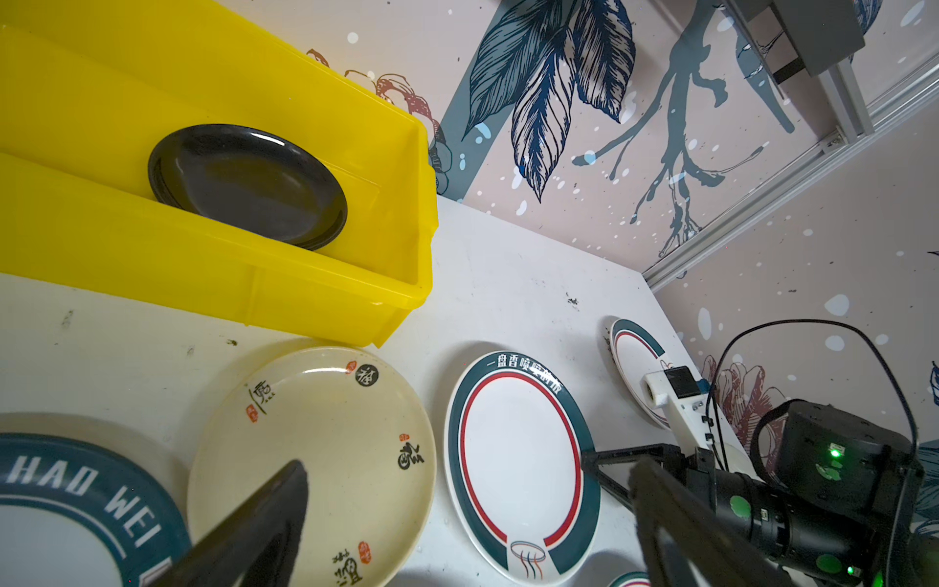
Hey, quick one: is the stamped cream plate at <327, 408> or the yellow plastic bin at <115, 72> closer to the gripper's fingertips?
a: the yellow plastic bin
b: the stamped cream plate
b
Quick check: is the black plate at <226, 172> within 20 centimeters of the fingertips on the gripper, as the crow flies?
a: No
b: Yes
a
